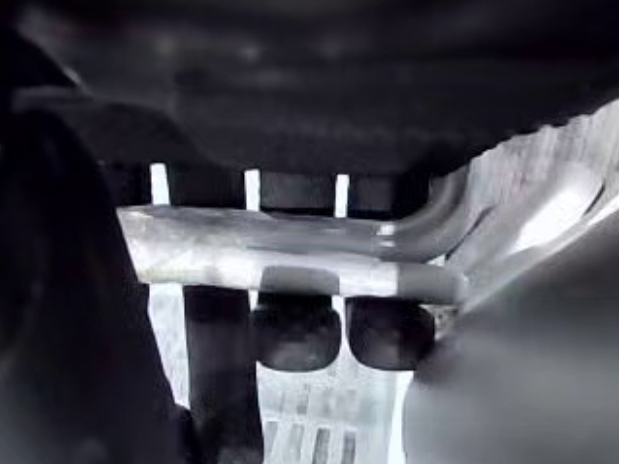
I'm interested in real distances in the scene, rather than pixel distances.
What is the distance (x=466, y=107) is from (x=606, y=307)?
2.4 centimetres

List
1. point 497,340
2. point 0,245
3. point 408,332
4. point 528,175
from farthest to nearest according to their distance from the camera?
1. point 528,175
2. point 408,332
3. point 497,340
4. point 0,245

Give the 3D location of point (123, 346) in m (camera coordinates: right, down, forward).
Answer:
(-0.020, 0.012, 0.062)

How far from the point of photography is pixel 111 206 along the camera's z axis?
0.063 meters

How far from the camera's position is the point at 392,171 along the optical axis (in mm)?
73

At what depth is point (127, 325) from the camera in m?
0.063

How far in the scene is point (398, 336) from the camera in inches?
4.32

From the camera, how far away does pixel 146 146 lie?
0.225 feet

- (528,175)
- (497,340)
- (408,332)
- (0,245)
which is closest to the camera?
(0,245)

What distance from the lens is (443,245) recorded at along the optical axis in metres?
0.094

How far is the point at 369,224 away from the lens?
3.74 inches

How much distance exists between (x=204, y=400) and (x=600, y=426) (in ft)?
0.260

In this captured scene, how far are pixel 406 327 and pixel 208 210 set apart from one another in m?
0.043

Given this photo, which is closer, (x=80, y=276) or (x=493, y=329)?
(x=80, y=276)

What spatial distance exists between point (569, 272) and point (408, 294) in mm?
37

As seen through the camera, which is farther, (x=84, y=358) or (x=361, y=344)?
(x=361, y=344)

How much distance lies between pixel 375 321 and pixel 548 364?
0.048 m

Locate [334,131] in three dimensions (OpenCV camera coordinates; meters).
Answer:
(0.003, -0.010, 0.062)

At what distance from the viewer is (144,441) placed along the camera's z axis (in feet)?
0.221

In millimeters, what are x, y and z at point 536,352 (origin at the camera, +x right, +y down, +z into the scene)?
(26, 14, 66)

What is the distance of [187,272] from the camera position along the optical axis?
3.76 inches

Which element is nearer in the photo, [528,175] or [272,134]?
[272,134]

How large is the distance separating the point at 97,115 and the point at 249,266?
0.038 metres
